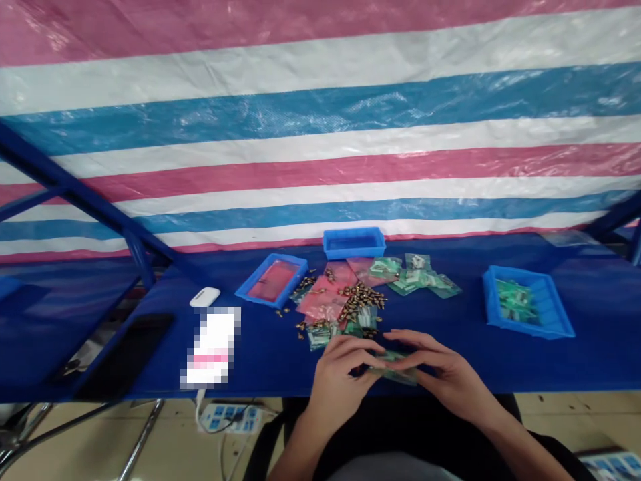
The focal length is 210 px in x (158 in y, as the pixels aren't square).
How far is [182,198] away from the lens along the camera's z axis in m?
0.490

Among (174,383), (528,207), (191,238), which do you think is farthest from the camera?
(191,238)

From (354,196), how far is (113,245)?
0.682m

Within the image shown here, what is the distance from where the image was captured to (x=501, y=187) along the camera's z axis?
0.431 meters

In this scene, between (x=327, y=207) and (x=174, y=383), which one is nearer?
(x=174, y=383)

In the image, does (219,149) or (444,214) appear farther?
(444,214)

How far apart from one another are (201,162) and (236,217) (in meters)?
0.169

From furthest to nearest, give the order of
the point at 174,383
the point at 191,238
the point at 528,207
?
the point at 191,238 > the point at 528,207 > the point at 174,383

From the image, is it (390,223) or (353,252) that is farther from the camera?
(390,223)

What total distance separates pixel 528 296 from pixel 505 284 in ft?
0.137

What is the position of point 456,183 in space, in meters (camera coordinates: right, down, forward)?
(0.300, -0.164, 0.448)

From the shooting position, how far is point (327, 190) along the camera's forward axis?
0.476 m

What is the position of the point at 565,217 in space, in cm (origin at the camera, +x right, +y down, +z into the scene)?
(60.9, -7.7, 49.3)

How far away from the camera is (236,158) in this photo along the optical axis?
1.369 feet

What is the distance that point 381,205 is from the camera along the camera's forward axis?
50.6 cm

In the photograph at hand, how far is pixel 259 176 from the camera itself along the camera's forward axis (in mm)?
452

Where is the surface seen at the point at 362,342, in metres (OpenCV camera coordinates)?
(0.060, 0.191, 0.291)

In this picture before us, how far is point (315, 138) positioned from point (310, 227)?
265mm

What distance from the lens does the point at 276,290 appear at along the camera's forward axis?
0.460 m

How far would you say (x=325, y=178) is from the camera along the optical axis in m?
0.452

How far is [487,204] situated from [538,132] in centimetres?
17.8

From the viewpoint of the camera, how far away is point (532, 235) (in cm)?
56.0

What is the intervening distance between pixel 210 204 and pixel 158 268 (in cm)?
38.4
